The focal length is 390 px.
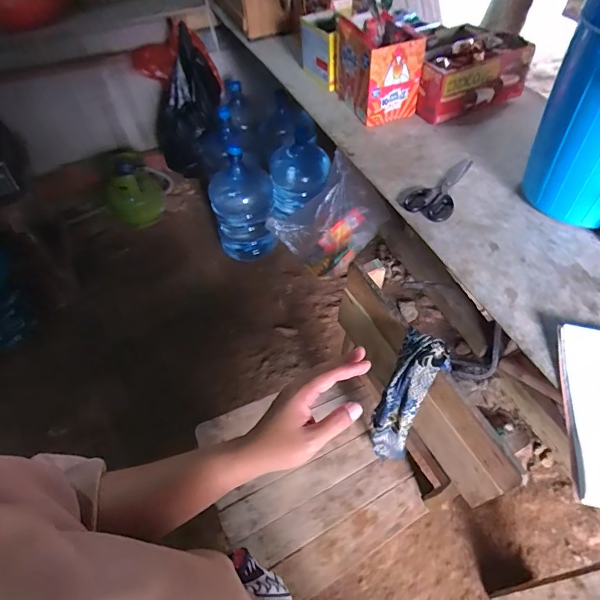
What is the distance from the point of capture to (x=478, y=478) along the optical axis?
1.830ft

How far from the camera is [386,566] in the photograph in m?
1.084

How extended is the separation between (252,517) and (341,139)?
32.48 inches

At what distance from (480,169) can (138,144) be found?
203.7 centimetres

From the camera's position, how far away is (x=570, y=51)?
1.786 feet

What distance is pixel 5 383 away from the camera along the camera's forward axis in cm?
159.2

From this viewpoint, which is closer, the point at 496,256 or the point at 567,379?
the point at 567,379

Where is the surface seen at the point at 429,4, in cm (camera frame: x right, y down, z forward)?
(73.0, -167.0, 222.6)

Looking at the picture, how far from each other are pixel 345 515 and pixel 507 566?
0.680 metres

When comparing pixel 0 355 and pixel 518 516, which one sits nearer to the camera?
pixel 518 516

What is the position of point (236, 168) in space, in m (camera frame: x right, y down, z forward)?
(-0.256, -0.533, 1.597)

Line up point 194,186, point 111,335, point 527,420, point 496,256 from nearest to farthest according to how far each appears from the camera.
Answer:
1. point 496,256
2. point 527,420
3. point 111,335
4. point 194,186

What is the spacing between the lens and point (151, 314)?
1.754 m

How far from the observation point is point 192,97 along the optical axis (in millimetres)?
1690

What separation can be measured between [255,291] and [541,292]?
127.1 centimetres

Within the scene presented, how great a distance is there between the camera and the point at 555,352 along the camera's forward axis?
0.505 meters

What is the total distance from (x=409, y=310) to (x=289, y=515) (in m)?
0.997

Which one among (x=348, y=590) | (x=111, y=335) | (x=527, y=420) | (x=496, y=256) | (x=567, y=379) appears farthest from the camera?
(x=111, y=335)

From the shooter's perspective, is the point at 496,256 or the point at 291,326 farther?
the point at 291,326

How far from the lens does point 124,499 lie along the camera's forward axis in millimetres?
343

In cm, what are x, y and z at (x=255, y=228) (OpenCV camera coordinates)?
(-19.7, -31.6, 174.1)

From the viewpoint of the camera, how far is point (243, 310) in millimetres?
1708

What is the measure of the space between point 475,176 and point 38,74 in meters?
2.071
